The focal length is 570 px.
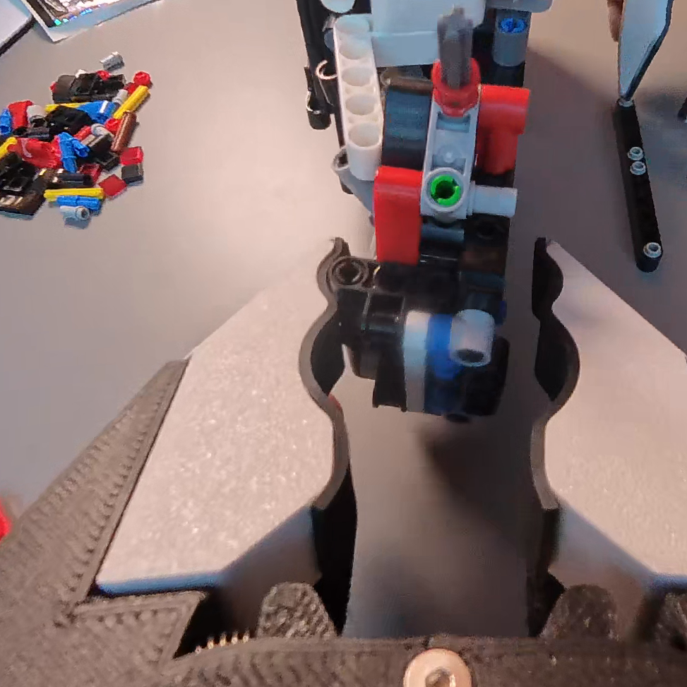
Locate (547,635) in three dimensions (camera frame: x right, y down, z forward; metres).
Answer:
(0.021, 0.030, 0.058)

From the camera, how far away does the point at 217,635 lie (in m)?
0.070

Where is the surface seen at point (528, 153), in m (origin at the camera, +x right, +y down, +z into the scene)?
(0.078, -0.080, 0.222)

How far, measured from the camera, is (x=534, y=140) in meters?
0.225

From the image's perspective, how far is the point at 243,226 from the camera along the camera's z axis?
230 millimetres

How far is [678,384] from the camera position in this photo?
0.082 metres

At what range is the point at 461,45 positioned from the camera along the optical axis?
0.086 meters

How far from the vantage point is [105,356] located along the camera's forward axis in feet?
0.693

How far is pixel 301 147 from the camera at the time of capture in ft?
0.810

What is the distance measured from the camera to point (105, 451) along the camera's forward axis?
0.085 meters

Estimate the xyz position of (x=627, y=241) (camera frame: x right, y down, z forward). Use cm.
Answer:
(10.5, -3.8, 19.2)

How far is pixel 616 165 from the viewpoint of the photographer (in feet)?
0.689
